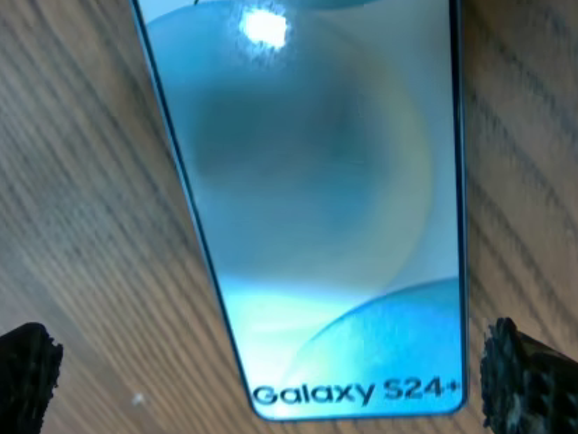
**Could you work out how far sideways the hand needs to shift to line up with the phone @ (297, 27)? I need it in centimeters. Answer in a sentence.**
I need to move sideways to line up with the phone, and the move is 0.6 centimeters right.

**What is the distance between the camera and the phone? I need it in centimeters. Answer in a sentence.**
The z-distance from the camera to the phone is 10.5 centimeters.

